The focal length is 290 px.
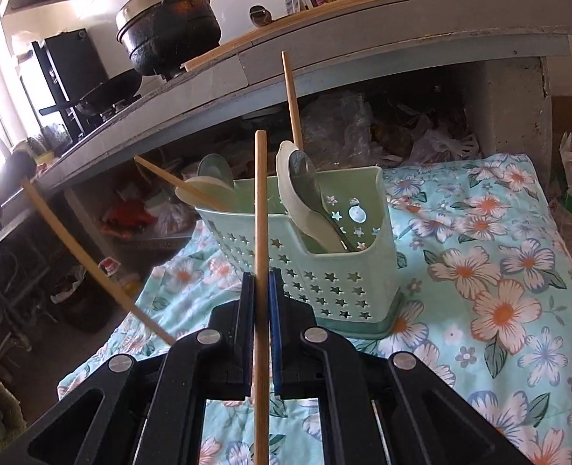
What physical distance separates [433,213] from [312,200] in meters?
0.205

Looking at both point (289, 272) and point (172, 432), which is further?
point (289, 272)

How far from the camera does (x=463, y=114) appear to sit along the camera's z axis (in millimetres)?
519

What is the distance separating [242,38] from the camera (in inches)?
15.18

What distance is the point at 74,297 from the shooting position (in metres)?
1.045

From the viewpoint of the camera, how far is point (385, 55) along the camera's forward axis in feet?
1.113

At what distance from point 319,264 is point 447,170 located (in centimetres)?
34.7

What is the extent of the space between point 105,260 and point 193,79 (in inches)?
35.67

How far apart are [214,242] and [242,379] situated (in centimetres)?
43.0

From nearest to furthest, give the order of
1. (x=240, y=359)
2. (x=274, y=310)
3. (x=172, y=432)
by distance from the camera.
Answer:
(x=172, y=432) → (x=240, y=359) → (x=274, y=310)

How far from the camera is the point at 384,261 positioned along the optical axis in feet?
0.703

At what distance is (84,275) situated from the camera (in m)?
1.122

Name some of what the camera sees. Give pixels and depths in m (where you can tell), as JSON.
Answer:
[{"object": "slanted chopstick", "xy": [168, 179]}, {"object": "pale green perforated utensil basket", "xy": [336, 271], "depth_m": 0.212}]

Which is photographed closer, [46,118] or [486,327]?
[486,327]

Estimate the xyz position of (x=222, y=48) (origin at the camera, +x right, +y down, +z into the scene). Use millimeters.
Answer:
(-100, -307, 400)

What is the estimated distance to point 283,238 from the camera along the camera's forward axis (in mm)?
215

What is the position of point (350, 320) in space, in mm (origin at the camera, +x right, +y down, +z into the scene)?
(59, 80, 246)

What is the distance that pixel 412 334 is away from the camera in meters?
0.227
